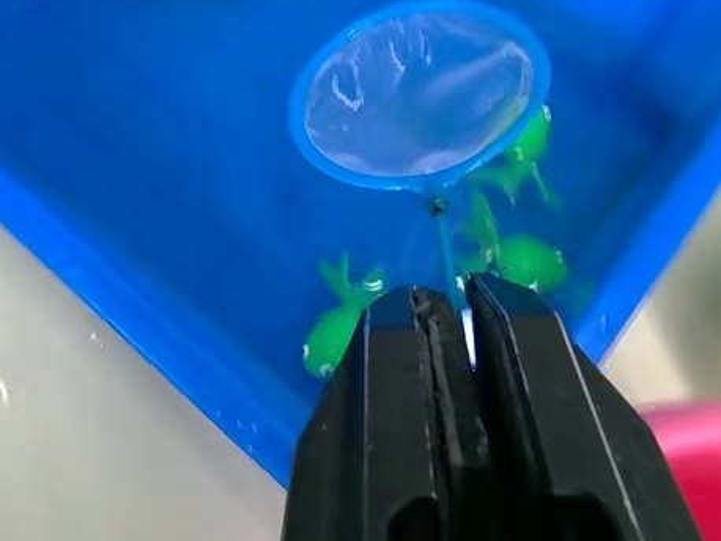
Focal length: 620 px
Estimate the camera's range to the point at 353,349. Its depth is about 7.1cm.
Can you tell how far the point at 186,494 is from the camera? That's 20.5cm.
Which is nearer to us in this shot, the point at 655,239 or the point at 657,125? It looks like the point at 655,239 is nearer.
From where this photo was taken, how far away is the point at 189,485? 20.5cm, roughly.
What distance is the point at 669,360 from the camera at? Looks like 19.5cm.
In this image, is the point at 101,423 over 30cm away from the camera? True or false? False.
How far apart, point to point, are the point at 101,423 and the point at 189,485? Just about 3.9cm.
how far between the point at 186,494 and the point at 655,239 16.3cm
